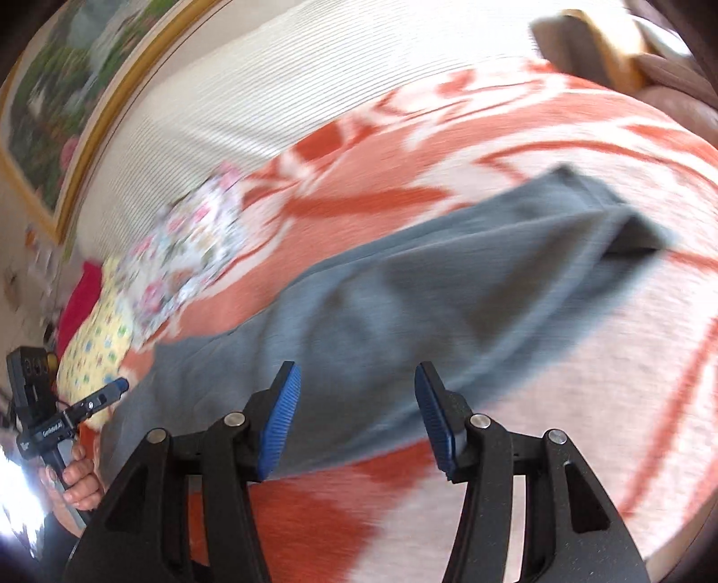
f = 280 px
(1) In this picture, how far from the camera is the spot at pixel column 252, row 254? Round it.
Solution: About 45cm
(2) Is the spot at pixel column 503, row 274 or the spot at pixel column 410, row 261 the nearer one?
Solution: The spot at pixel column 503, row 274
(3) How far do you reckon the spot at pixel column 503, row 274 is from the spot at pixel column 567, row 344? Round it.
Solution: About 6cm
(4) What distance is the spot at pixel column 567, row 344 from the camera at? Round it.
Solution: About 12cm
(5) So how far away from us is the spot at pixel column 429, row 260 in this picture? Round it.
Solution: About 18cm
